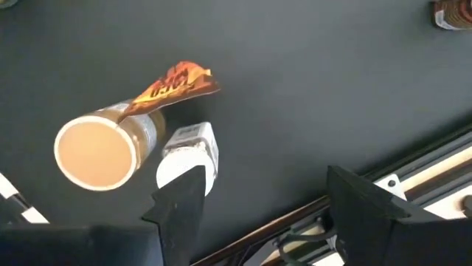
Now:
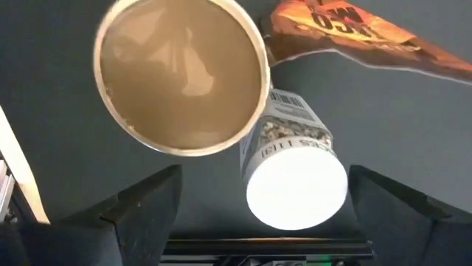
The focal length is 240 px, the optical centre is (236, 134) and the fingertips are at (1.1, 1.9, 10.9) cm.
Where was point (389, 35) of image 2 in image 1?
[191, 78]
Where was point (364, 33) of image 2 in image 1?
[176, 86]
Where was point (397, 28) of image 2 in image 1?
[200, 69]
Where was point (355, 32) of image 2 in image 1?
[170, 89]
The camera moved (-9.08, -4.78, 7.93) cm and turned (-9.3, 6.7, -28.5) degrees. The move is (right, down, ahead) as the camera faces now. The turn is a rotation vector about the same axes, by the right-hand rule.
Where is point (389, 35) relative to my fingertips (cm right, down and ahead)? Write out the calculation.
Same point in image 1: (191, 78)
Lens distortion: small
With the camera's turn undone = (191, 78) rotated by (9.3, -6.7, 28.5) degrees = (204, 11)
Disparity in x = 204 - 389 = -185 px
Pixels from centre = 204 - 236 = -32 px
Depth = (focal length * move right - pixels from centre * move ahead) / disparity = (240 * (-9.08) - (-32) * 7.93) / (-185) = (-2179.2 - (-253.76)) / (-185) = -1925.44 / (-185) = 10.4 cm
Right of the camera = (x - centre x) * depth / focal length = (389 - 236) * 10.4 / 240 = 6.6 cm
Down from the camera = (y - centre y) * depth / focal length = (35 - 134) * 10.4 / 240 = -4.3 cm
Offset = (right, down, depth) - fingertips = (6.6, -4.3, 10.4) - (1.1, 1.9, 10.9) = (5.5, -6.2, -0.5) cm
Would closing now pinch that exact spot? no
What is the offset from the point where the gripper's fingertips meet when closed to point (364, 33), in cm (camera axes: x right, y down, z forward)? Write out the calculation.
Same point in image 1: (176, 86)
Lens distortion: small
With the camera's turn undone = (176, 86) rotated by (9.3, -6.7, 28.5) degrees = (185, 10)
Disparity in x = 185 - 364 = -179 px
Pixels from centre = 185 - 236 = -51 px
Depth = (focal length * move right - pixels from centre * move ahead) / disparity = (240 * (-9.08) - (-51) * 7.93) / (-179) = (-2179.2 - (-404.43)) / (-179) = -1774.77 / (-179) = 9.9 cm
Right of the camera = (x - centre x) * depth / focal length = (364 - 236) * 9.9 / 240 = 5.3 cm
Down from the camera = (y - centre y) * depth / focal length = (33 - 134) * 9.9 / 240 = -4.2 cm
Offset = (right, down, depth) - fingertips = (5.3, -4.2, 9.9) - (1.1, 1.9, 10.9) = (4.2, -6.1, -1.0) cm
Would closing now pinch that exact spot? no
